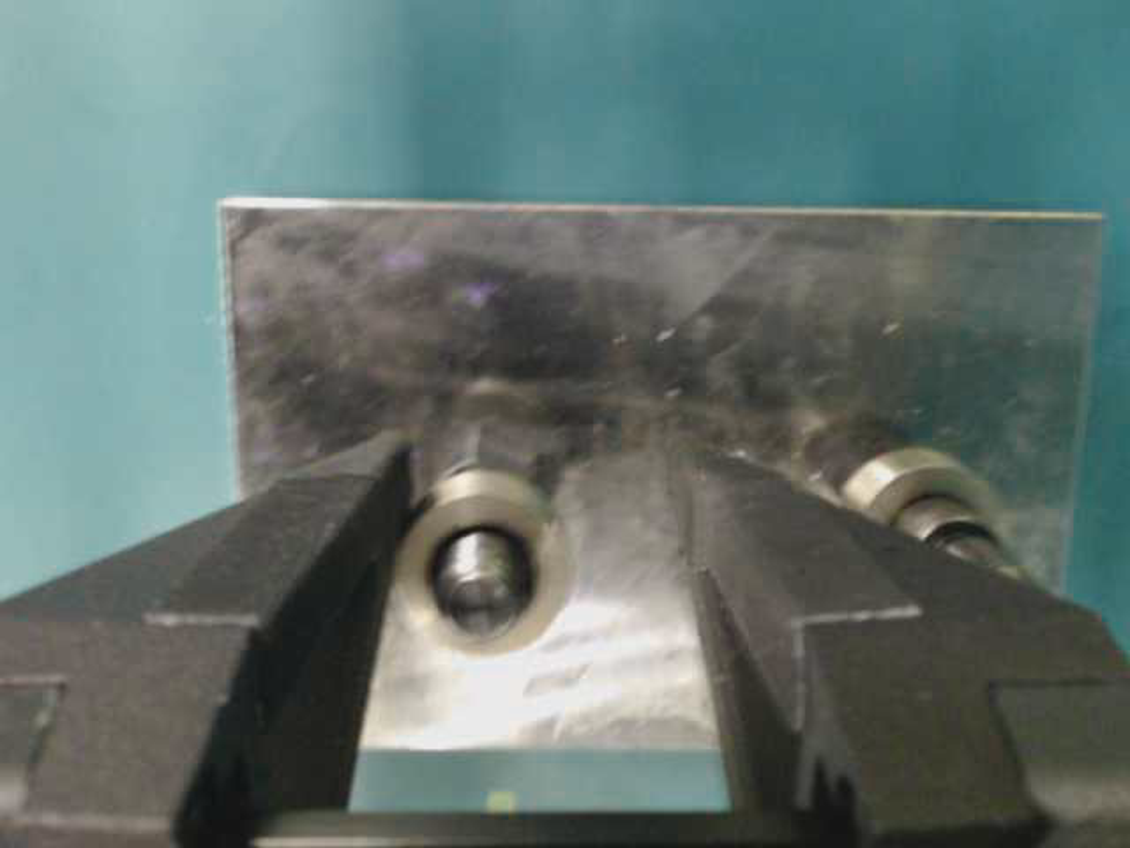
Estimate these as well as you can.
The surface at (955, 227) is 25 mm above the work surface.
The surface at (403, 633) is 26 mm above the work surface.
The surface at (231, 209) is 25 mm above the work surface.
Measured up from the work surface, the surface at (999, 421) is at 25 mm.
